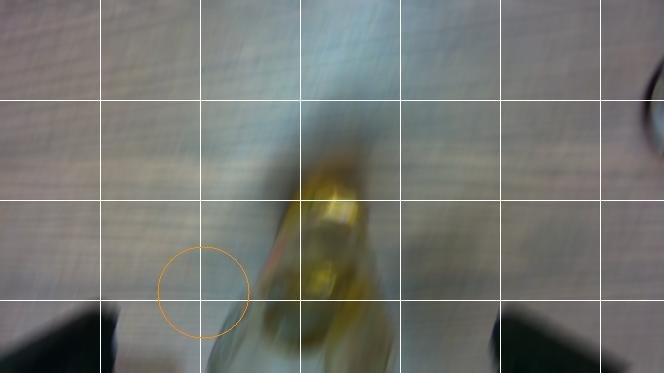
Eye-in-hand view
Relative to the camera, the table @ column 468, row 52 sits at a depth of 7.7 in.
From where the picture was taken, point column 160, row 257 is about 8.5 in away.
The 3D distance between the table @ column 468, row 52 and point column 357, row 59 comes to 2.2 in.
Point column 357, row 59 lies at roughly 7.7 in from the camera.
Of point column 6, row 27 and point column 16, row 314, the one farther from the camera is point column 16, row 314.
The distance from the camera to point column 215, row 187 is 8.2 in.
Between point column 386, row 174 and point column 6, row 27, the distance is 8.7 in.
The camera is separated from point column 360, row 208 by 8.0 in.
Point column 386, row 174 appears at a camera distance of 8.1 in.
